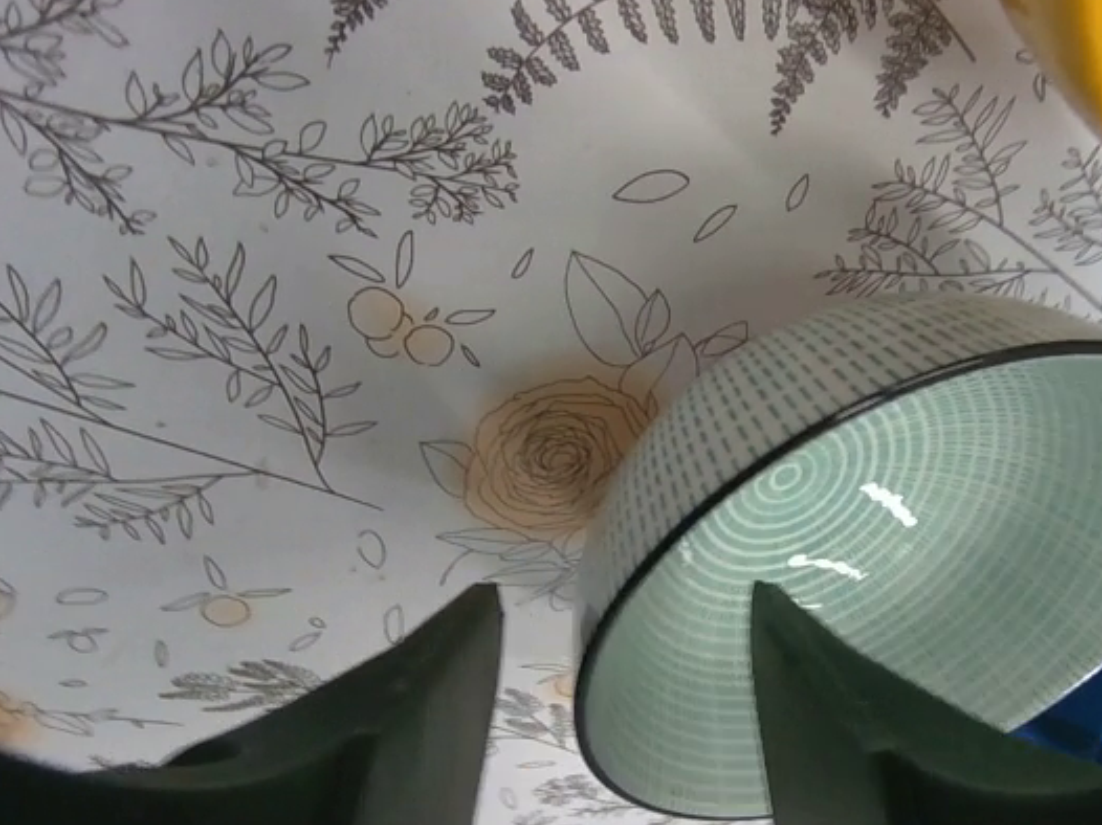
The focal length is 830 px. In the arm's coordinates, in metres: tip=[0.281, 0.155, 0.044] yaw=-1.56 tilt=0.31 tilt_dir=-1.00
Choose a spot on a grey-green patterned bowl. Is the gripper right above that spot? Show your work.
Grey-green patterned bowl: at (981, 484)
Spot straight below the gripper: (586, 489)
Gap right in the image ~ 0.071 m
Gap up in the image ~ 0.010 m
Image right, in the arm's axes = (cos(yaw), sin(yaw)) = (cos(-1.56), sin(-1.56)) = (0.011, -1.000)
Image up, in the arm's axes = (-sin(yaw), cos(yaw)) = (1.000, 0.011)
Move = gap right * image right + gap up * image up = 0.071 * (0.011, -1.000) + 0.010 * (1.000, 0.011) = (0.011, -0.071) m
Goal = tip + move = (0.281, 0.155) + (0.011, -0.071) = (0.292, 0.084) m
Length of the move = sqrt(0.011**2 + (-0.071)**2) = 0.072 m
Lined up (within 0.02 m)? 0.072 >= 0.02, so no
